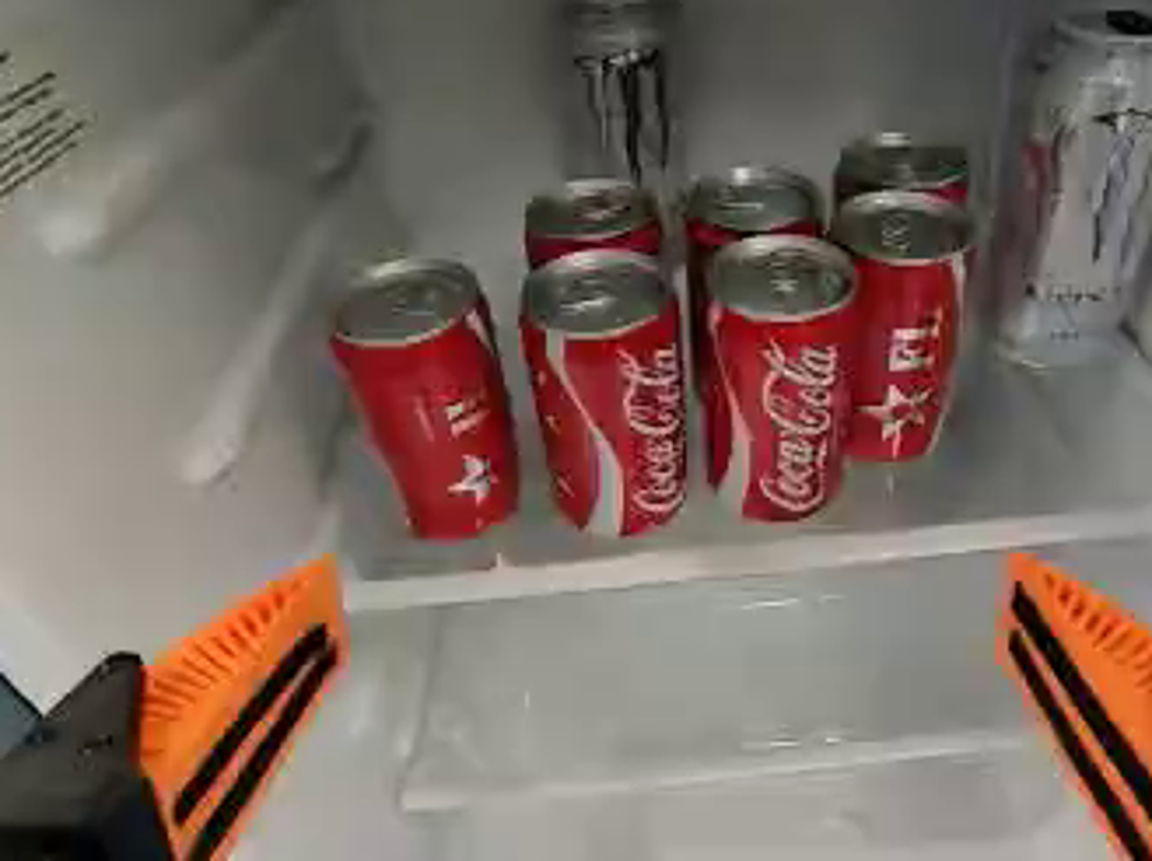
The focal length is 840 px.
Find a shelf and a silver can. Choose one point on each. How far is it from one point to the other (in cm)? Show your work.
Shelf: pixel (719, 561), depth ≈ 33.0 cm
Silver can: pixel (1101, 180), depth ≈ 33.6 cm
Difference in the image plane ≈ 21.7 cm
Depth difference = 33.6 − 33.0 = 0.6 cm
Total distance = √(difference in the image plane² + depth difference²) = √(21.7² + 0.6²) = 21.7 cm
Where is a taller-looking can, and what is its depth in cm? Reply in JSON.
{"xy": [618, 82], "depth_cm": 40.5}
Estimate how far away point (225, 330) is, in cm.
29.2
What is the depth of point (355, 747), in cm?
37.8
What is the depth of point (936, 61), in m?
0.468
